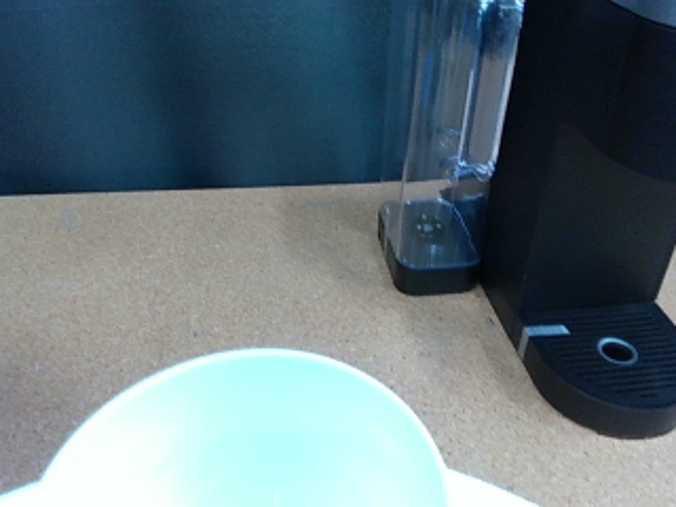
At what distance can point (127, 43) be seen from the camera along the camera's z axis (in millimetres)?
644

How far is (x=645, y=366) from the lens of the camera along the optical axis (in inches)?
18.46

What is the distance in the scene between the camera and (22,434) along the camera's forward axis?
437mm

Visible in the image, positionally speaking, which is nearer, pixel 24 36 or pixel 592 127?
pixel 592 127

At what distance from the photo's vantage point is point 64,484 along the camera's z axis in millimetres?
121

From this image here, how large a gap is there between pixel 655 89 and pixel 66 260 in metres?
0.507

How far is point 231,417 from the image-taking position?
5.88 inches

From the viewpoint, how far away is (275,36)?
64.9cm

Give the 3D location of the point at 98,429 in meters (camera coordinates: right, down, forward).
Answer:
(-0.050, 0.035, 0.129)

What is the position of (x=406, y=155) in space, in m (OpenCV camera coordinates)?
(0.046, -0.077, 0.510)

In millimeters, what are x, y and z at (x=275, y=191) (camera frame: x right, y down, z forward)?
(-82, -69, 724)

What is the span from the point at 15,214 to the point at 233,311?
28.7 cm

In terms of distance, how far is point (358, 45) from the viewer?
0.662 m

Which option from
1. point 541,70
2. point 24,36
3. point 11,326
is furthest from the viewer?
point 24,36

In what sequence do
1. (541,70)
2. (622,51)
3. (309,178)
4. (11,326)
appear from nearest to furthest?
(622,51) → (541,70) → (11,326) → (309,178)

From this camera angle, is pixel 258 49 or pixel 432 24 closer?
pixel 432 24

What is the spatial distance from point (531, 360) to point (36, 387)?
14.34 inches

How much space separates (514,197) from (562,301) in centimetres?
9.2

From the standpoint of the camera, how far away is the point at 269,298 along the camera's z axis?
0.565 metres

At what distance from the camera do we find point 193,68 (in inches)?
26.00

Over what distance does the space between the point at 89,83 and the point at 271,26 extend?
0.195 metres

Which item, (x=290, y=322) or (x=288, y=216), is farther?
(x=288, y=216)

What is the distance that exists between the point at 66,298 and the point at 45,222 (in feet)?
0.453
